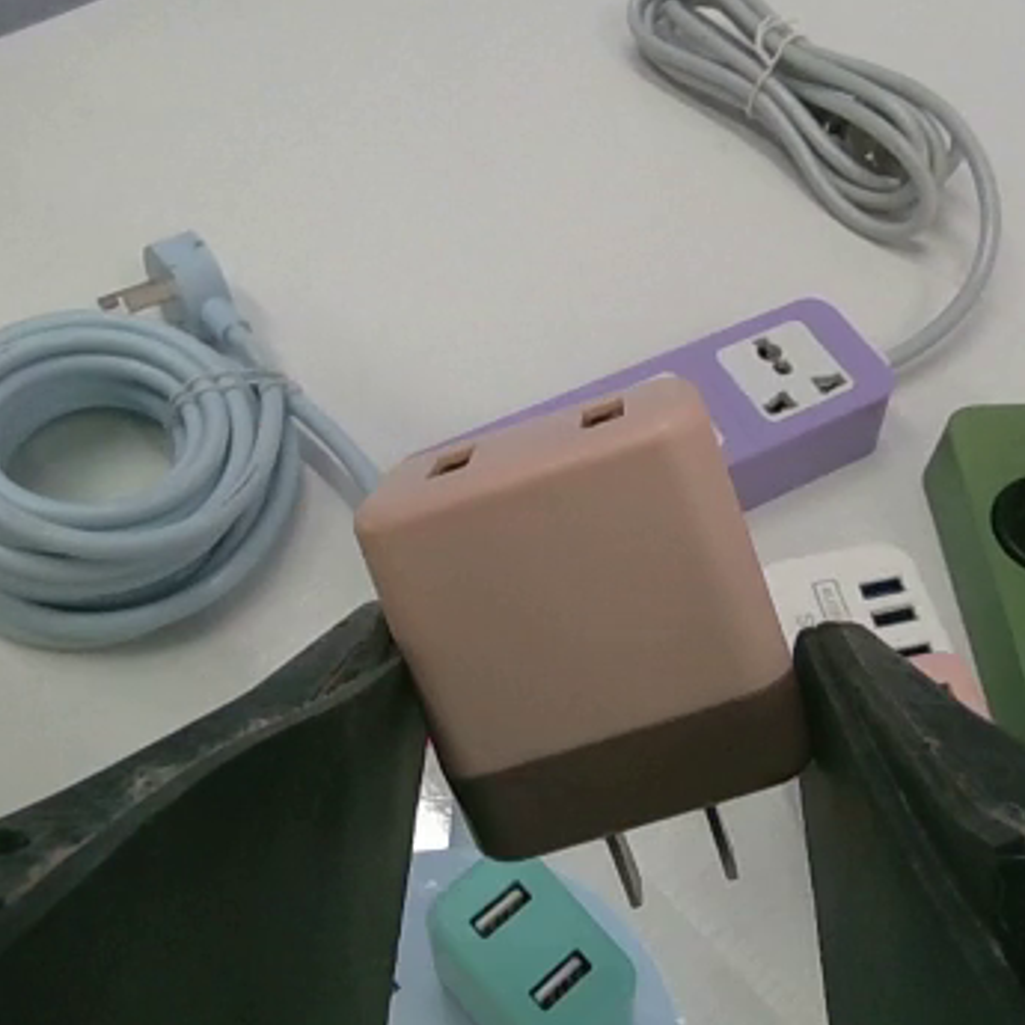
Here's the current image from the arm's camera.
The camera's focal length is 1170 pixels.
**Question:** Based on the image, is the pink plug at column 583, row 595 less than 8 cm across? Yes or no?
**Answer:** yes

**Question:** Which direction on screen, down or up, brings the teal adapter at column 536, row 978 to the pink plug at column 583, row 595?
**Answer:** up

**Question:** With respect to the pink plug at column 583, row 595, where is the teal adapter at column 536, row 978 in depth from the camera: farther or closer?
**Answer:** farther

